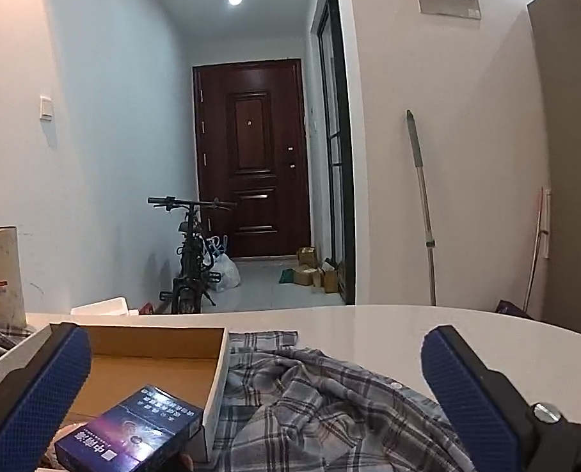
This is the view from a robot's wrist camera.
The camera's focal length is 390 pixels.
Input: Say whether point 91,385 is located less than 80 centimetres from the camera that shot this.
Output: Yes.
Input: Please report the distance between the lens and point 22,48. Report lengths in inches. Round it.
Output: About 41 inches.
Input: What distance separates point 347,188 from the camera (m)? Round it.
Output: About 2.63 metres.
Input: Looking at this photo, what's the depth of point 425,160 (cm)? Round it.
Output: About 155 centimetres.
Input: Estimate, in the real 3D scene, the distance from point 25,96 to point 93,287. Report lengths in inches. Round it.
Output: About 37 inches.
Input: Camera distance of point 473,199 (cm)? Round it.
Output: About 158 centimetres.
